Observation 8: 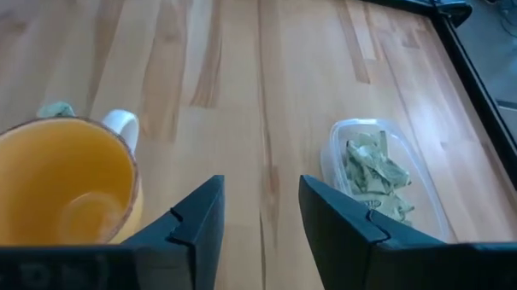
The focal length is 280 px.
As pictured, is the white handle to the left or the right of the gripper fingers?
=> Left
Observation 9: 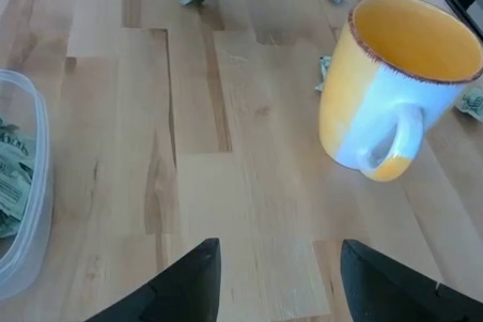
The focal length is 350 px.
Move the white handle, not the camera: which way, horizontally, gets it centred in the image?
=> Left
